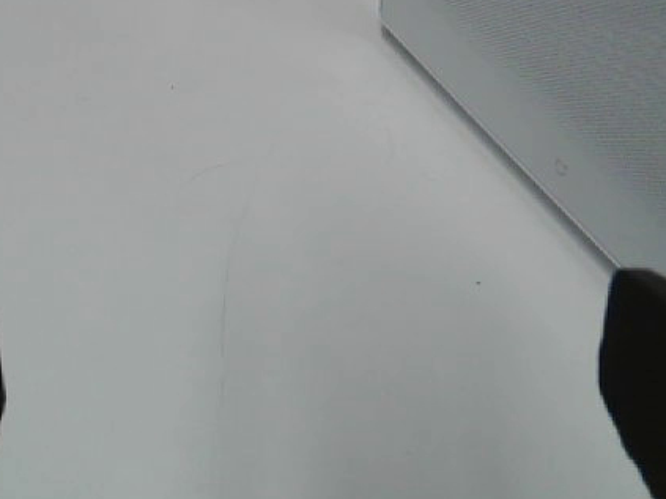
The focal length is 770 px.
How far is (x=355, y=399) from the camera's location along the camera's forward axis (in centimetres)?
38.4

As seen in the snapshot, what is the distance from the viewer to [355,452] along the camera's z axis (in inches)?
14.54

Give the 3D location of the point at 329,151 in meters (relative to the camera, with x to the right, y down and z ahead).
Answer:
(-0.002, -0.060, 0.473)

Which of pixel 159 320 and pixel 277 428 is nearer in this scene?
pixel 277 428

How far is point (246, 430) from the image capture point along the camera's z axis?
0.372 meters

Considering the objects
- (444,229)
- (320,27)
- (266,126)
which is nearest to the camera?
(444,229)

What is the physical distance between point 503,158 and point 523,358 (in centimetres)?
13.3

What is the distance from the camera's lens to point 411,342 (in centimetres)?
40.2

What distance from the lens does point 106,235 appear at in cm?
43.1

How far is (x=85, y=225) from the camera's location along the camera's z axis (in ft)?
1.423

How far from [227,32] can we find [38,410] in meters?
0.286

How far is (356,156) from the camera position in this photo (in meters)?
0.472

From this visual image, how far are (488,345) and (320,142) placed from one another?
161 millimetres

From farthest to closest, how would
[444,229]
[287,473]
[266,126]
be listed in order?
[266,126], [444,229], [287,473]

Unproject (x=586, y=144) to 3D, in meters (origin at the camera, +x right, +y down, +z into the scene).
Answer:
(0.129, -0.054, 0.401)

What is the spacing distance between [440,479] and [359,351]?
0.230ft

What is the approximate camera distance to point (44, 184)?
1.473 feet

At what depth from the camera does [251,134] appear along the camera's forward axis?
0.478m

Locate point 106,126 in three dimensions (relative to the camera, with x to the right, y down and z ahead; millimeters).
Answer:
(-142, -77, 478)

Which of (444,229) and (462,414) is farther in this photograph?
(444,229)

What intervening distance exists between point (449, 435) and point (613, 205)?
14.4cm

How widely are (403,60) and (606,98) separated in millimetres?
180

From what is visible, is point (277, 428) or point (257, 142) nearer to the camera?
point (277, 428)
